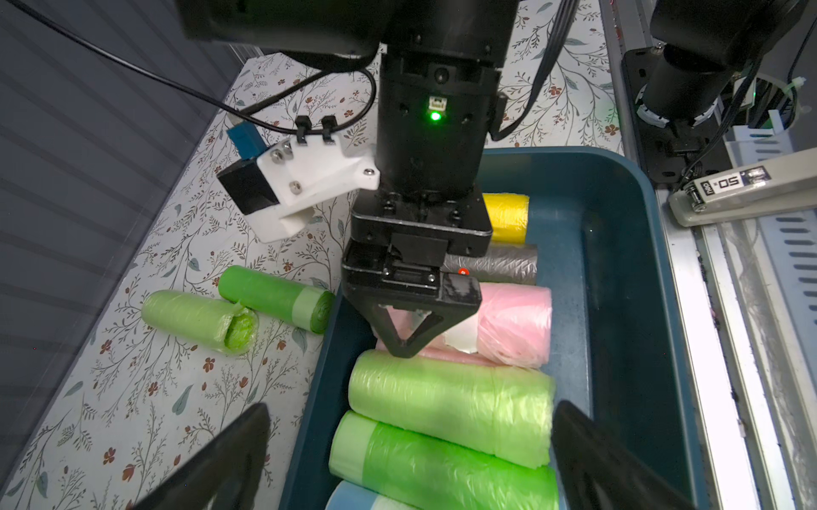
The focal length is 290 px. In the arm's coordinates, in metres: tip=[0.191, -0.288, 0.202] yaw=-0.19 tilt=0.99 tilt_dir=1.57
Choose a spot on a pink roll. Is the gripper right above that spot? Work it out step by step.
Pink roll: at (506, 333)
Going straight down, the gripper lands at: (452, 416)
Error right in the image ≈ 0.040 m
Error up in the image ≈ 0.046 m
Image right, in the arm's axes = (cos(yaw), sin(yaw)) = (cos(-0.19), sin(-0.19)) = (0.982, -0.189)
Image up, in the arm's axes = (-sin(yaw), cos(yaw)) = (0.189, 0.982)
Move = error right × image right + error up × image up = 0.040 × (0.982, -0.189) + 0.046 × (0.189, 0.982) = (0.048, 0.038) m
New position = tip + move = (0.191, -0.288) + (0.048, 0.038) = (0.239, -0.250) m
Length of the move = √(0.048² + 0.038²) = 0.061 m
Lined up (within 0.02 m)? 0.061 ≥ 0.02, so no
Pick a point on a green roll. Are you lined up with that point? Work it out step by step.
Green roll: at (486, 408)
Going straight down, the gripper lands at: (452, 416)
Error right in the image ≈ 0.022 m
Error up in the image ≈ 0.004 m
Image right, in the arm's axes = (cos(yaw), sin(yaw)) = (cos(-0.19), sin(-0.19)) = (0.982, -0.189)
Image up, in the arm's axes = (-sin(yaw), cos(yaw)) = (0.189, 0.982)
Move = error right × image right + error up × image up = 0.022 × (0.982, -0.189) + 0.004 × (0.189, 0.982) = (0.022, 0.000) m
New position = tip + move = (0.191, -0.288) + (0.022, 0.000) = (0.213, -0.288) m
Length of the move = √(0.022² + 0.000²) = 0.022 m
Lined up (within 0.02 m)? 0.022 ≥ 0.02, so no
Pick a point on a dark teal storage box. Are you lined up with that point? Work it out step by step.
Dark teal storage box: at (617, 365)
Going straight down, the gripper lands at: (452, 416)
Error right in the image ≈ 0.123 m
Error up in the image ≈ 0.033 m
Image right, in the arm's axes = (cos(yaw), sin(yaw)) = (cos(-0.19), sin(-0.19)) = (0.982, -0.189)
Image up, in the arm's axes = (-sin(yaw), cos(yaw)) = (0.189, 0.982)
Move = error right × image right + error up × image up = 0.123 × (0.982, -0.189) + 0.033 × (0.189, 0.982) = (0.127, 0.009) m
New position = tip + move = (0.191, -0.288) + (0.127, 0.009) = (0.318, -0.279) m
Length of the move = √(0.127² + 0.009²) = 0.127 m
Lined up (within 0.02 m)? 0.127 ≥ 0.02, so no
